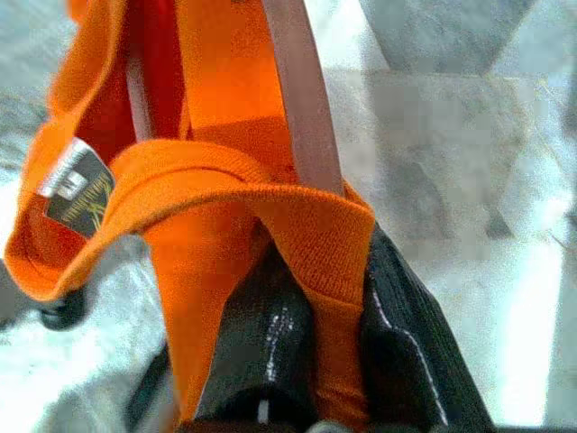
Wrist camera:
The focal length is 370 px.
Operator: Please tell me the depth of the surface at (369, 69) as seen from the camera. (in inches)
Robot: Close to 27.4 inches.
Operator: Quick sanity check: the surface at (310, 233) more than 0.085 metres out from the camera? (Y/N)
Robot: N
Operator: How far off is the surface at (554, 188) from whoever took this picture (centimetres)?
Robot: It's roughly 74.1 centimetres from the lens.
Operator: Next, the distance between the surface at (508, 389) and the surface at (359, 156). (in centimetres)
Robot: I get 54.7 centimetres.
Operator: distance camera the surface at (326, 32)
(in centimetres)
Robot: Approximately 68.7 centimetres.
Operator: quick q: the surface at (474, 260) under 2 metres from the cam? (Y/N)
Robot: Y
